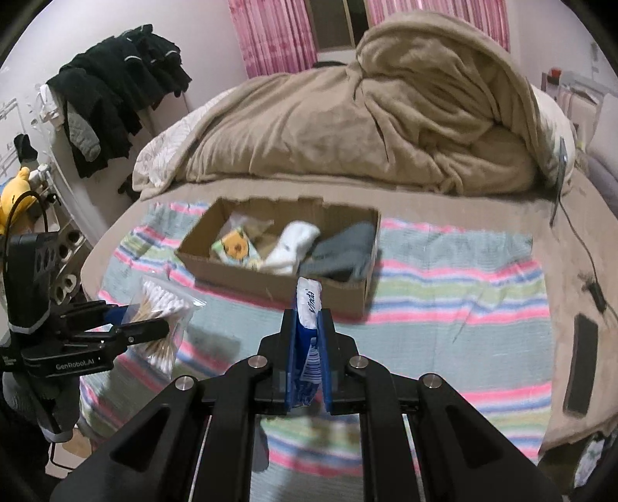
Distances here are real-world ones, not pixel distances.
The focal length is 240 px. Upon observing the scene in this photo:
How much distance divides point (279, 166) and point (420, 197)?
325 millimetres

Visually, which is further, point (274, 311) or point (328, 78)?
point (328, 78)

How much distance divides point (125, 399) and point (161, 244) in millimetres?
339

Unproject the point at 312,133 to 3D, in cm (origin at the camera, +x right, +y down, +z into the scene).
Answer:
(0.9, -25.1, 46.7)

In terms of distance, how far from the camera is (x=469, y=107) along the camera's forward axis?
1.071 feet

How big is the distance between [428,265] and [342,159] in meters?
0.285

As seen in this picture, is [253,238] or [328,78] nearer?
[253,238]

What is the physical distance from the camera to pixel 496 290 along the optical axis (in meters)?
0.246

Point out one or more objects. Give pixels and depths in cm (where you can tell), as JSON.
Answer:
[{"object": "white sock", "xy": [294, 247], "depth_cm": 30.5}, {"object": "grey sock", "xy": [345, 251], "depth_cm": 27.4}, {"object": "dark phone", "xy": [581, 360]}, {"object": "cable", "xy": [596, 295]}, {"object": "rumpled tan duvet", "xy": [387, 127], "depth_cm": 40.8}, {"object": "yellow packet", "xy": [236, 247], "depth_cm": 29.6}]

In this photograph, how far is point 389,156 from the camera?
42.7 centimetres

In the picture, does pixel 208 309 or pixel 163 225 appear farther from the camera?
pixel 163 225

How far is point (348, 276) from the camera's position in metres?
0.247

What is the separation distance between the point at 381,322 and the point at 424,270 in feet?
0.350

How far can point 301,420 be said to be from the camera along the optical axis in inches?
7.83

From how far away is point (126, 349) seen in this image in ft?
0.433

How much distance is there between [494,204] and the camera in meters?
0.397

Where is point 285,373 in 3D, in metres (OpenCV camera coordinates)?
(-0.008, 0.042, 0.074)

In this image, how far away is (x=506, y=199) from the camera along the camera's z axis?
40.4 cm
